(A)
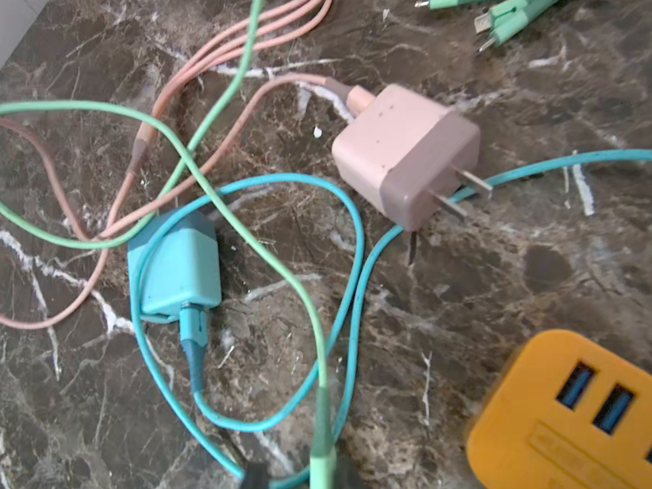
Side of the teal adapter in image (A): left.
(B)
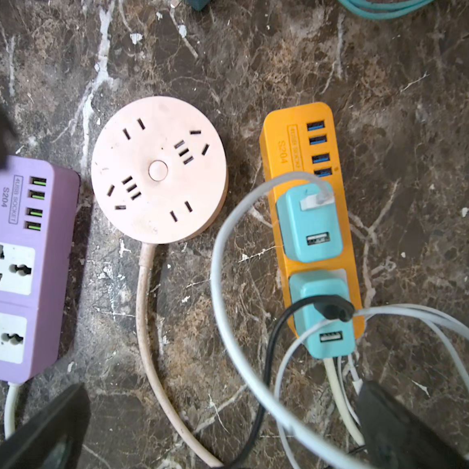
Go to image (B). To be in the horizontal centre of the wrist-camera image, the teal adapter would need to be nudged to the left.
